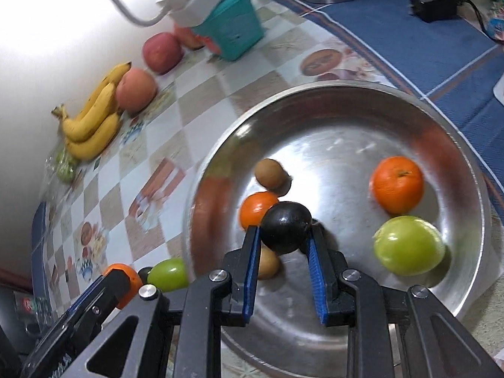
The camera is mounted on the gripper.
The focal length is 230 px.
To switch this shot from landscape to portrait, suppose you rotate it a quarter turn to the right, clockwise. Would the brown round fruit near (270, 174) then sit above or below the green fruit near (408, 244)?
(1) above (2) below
(1)

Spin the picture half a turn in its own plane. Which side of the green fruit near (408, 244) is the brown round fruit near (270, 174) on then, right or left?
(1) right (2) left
(1)

